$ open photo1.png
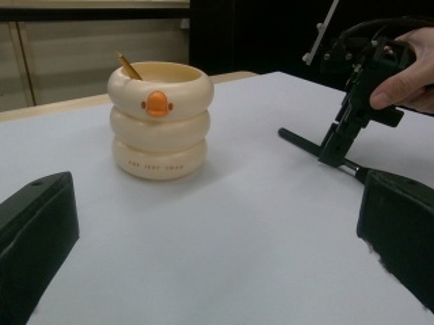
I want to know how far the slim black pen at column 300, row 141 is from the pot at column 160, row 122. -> approx 20.3 cm
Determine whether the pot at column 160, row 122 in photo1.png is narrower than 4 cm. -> no
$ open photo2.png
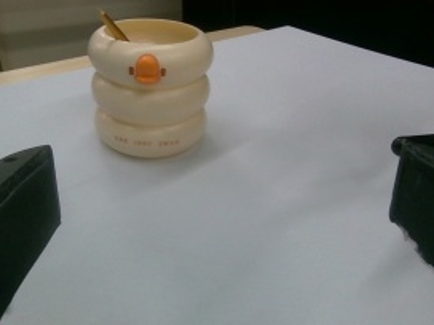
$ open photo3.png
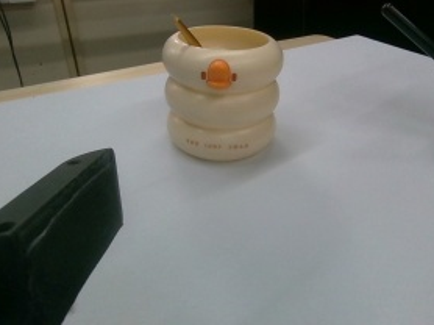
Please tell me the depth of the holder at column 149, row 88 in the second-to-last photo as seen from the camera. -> Roughly 25.8 cm.
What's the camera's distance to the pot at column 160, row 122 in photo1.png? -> 26.1 cm or so.
